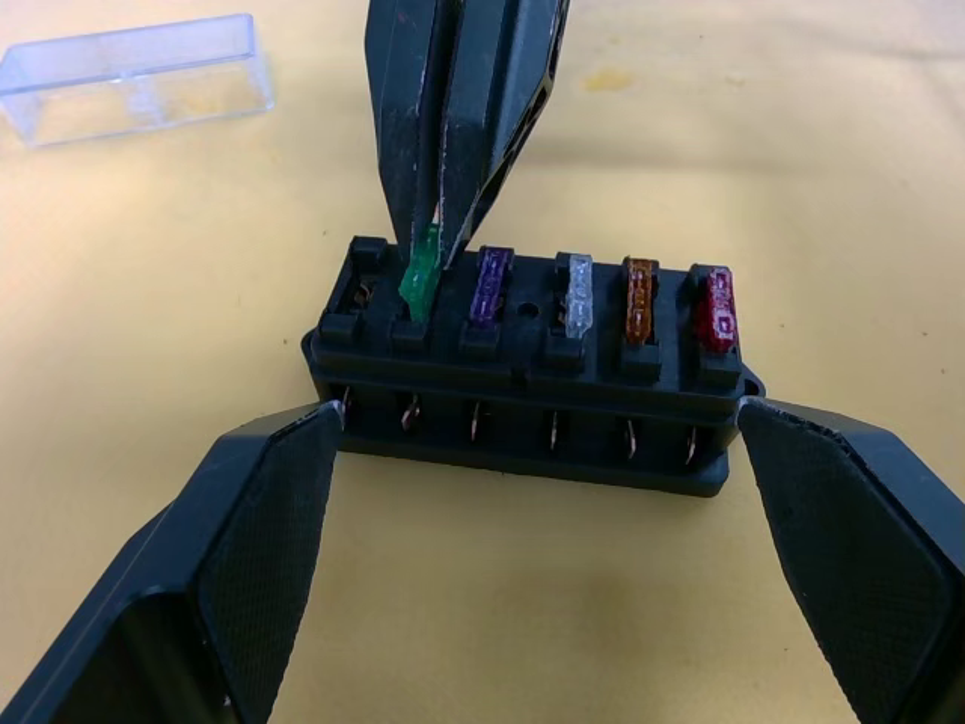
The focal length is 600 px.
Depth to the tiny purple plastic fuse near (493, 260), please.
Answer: about 12.9 cm
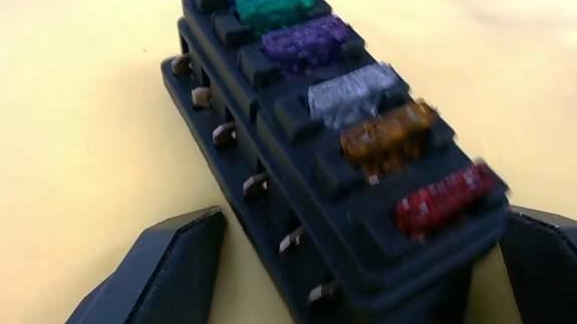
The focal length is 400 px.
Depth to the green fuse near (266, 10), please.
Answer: about 10.0 cm
